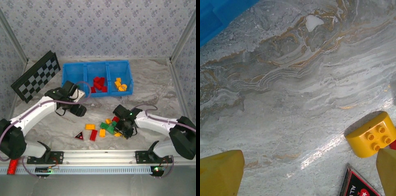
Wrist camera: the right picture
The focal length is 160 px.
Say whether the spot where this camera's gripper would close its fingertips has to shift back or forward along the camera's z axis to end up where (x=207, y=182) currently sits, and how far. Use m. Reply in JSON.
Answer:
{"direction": "back", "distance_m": 0.028}

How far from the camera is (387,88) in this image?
204mm

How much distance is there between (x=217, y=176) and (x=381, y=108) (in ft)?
0.657

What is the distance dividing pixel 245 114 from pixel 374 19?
0.198 meters

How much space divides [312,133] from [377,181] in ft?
0.386

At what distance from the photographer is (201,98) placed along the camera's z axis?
0.193 m

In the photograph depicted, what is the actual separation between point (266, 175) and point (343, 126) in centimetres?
11.7

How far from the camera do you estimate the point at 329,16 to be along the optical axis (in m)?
0.192

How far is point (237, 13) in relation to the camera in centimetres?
15.8

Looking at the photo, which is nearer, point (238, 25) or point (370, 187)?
point (238, 25)

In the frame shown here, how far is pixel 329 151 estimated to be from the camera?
0.681 feet

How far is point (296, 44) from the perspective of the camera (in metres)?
0.193

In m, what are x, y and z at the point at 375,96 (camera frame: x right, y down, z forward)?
(0.101, -0.002, 0.204)

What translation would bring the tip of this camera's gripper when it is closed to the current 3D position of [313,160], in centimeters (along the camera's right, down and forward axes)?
(1.3, 4.7, 11.5)

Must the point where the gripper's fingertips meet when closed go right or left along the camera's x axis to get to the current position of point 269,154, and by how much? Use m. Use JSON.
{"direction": "left", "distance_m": 0.042}

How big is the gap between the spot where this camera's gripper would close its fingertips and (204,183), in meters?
0.052

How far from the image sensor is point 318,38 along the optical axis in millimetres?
194

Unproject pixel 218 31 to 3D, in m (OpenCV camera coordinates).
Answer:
(-0.080, -0.067, 0.163)

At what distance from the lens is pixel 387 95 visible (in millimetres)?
205

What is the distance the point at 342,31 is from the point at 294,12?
0.202 feet

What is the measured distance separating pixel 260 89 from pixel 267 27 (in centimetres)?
7.4

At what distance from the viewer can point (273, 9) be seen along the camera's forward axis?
18.8cm

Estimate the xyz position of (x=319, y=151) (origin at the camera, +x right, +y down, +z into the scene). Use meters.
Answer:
(0.029, 0.069, 0.207)
